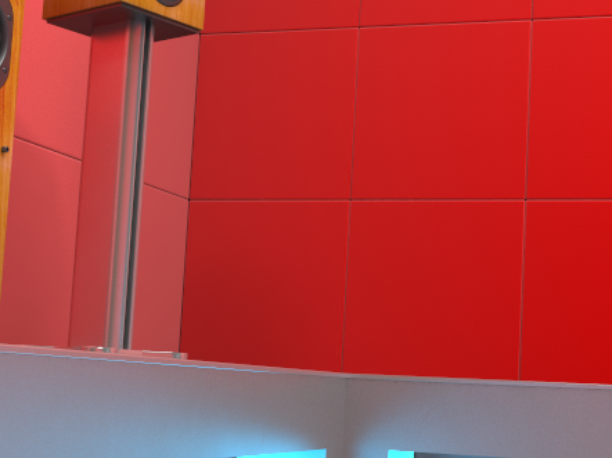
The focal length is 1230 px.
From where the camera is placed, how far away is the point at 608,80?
10.6 ft

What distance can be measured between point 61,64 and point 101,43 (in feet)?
2.17

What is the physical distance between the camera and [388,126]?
11.3 ft

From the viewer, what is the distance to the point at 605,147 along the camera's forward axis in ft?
10.6

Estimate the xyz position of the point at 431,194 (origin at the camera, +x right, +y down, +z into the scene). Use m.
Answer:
(0.35, -0.10, 3.38)

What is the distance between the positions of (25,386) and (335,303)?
2.00 meters

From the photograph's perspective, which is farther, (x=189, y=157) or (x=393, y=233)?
(x=189, y=157)

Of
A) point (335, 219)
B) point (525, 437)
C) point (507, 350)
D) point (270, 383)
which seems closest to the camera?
point (270, 383)

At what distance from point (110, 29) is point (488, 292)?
1.37 m

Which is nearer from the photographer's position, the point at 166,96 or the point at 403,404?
the point at 403,404

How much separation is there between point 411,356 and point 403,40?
889mm

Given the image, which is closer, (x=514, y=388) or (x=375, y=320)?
(x=514, y=388)

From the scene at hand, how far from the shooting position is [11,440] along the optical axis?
1.45 meters

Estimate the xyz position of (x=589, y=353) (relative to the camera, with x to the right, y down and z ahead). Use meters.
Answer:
(0.74, 0.33, 3.16)

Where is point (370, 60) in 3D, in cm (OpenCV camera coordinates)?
(18, -48, 350)

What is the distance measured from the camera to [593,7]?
3285 mm

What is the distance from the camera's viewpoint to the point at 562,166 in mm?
3254

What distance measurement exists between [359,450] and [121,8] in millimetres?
996

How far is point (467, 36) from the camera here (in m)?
3.40

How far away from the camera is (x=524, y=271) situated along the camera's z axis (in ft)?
10.7

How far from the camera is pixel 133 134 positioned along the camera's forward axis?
2304mm

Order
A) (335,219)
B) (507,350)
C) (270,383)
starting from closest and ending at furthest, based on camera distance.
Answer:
(270,383) < (507,350) < (335,219)

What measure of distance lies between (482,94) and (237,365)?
1.57m
